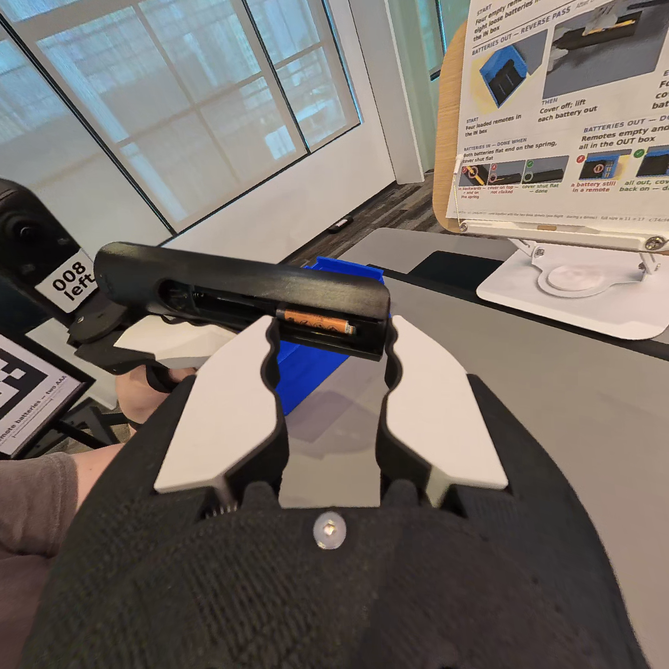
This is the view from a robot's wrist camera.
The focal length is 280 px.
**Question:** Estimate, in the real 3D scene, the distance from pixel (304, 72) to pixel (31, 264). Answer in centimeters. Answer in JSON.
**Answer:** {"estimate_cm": 341.8}

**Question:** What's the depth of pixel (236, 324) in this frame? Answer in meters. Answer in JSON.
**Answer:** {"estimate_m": 0.158}

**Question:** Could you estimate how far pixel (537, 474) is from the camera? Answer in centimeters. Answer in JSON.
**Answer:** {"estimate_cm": 6.3}

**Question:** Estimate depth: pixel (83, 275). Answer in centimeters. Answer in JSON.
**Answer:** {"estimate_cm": 20.4}

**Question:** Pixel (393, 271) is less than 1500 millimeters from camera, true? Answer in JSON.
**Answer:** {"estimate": true}

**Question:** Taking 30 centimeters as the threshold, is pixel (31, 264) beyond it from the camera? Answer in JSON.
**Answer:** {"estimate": false}

